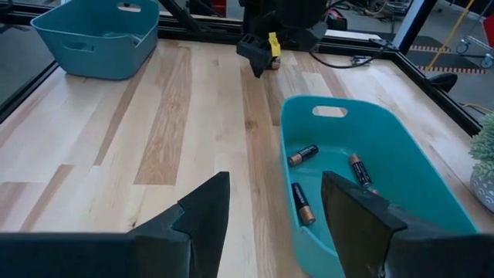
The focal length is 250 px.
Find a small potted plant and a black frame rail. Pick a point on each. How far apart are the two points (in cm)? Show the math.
Small potted plant: pixel (482, 141), depth ≈ 30.6 cm
Black frame rail: pixel (335, 45), depth ≈ 62.6 cm
Offset in the image plane ≈ 24.9 cm
Depth offset = 62.6 − 30.6 = 32.0 cm
Distance = √(offset in the image plane² + depth offset²) = √(24.9² + 32.0²) = 40.5 cm
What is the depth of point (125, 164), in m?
0.30
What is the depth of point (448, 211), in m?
0.22
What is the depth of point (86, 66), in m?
0.40
